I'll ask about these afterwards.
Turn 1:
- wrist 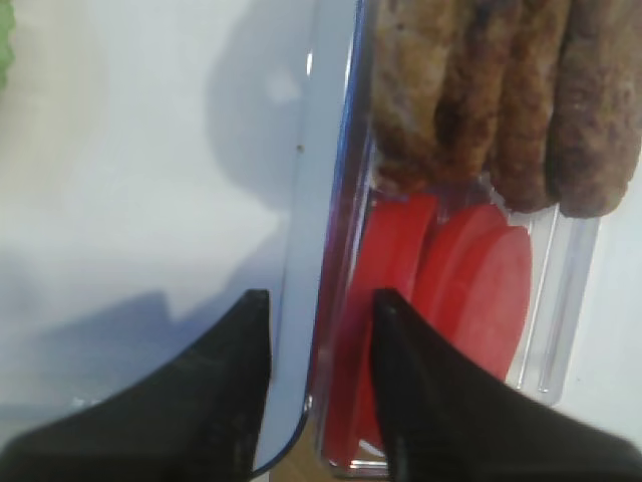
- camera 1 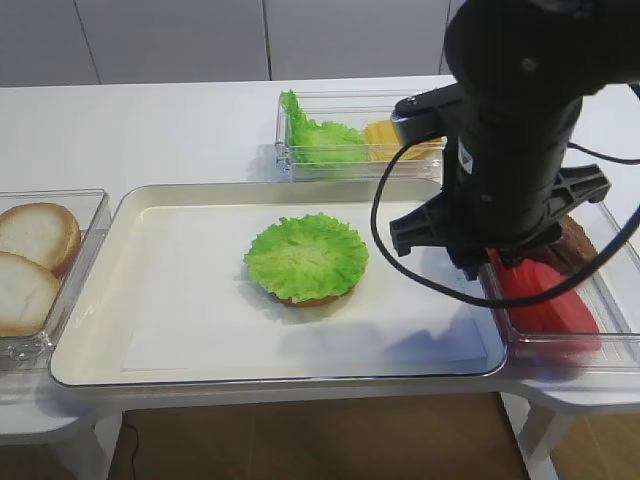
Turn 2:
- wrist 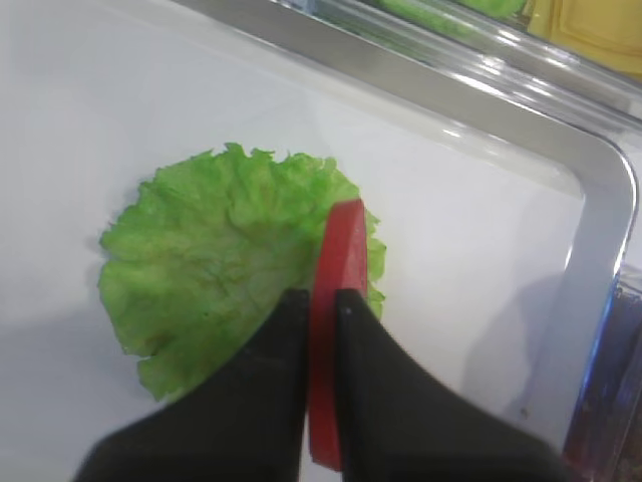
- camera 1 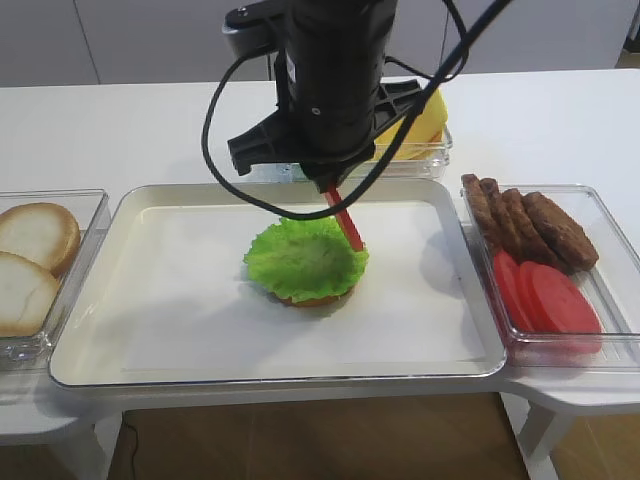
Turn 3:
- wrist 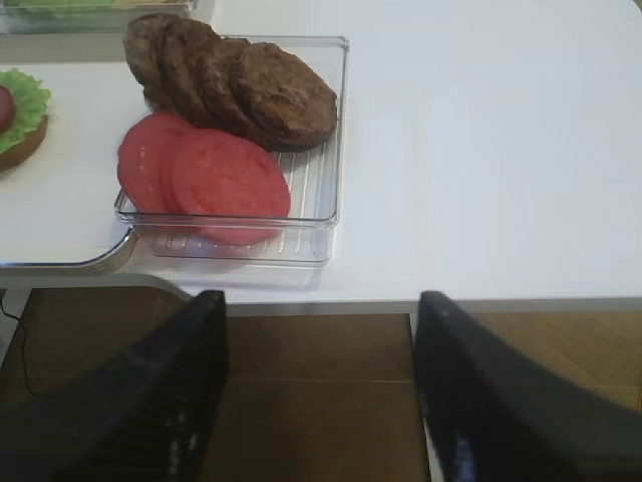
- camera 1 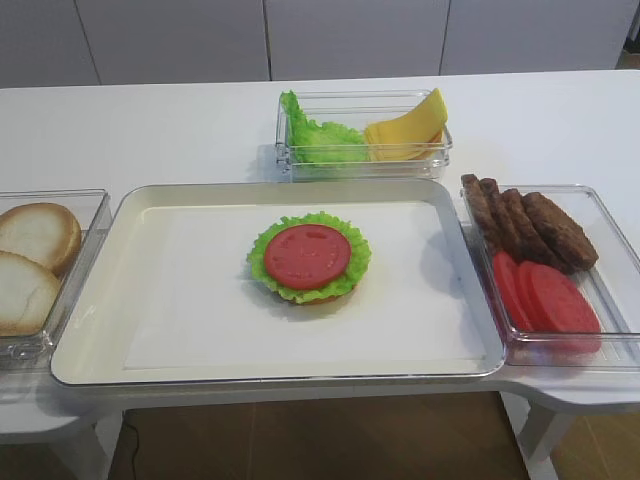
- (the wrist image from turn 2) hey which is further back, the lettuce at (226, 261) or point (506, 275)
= point (506, 275)
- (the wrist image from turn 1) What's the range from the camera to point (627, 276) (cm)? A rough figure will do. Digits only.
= 23
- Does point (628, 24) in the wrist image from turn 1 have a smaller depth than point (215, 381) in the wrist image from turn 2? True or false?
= False
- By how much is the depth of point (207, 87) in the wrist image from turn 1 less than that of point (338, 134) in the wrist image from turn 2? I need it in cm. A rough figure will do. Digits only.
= 6
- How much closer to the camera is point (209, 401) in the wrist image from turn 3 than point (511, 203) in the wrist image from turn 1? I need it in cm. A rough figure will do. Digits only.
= 6
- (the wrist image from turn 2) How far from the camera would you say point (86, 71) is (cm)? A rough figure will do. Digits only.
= 22
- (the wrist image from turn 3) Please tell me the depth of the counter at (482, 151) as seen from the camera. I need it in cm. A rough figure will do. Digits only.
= 38
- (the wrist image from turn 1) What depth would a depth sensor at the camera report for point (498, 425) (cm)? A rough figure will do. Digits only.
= 6
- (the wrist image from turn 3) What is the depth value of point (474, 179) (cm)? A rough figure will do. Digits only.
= 37
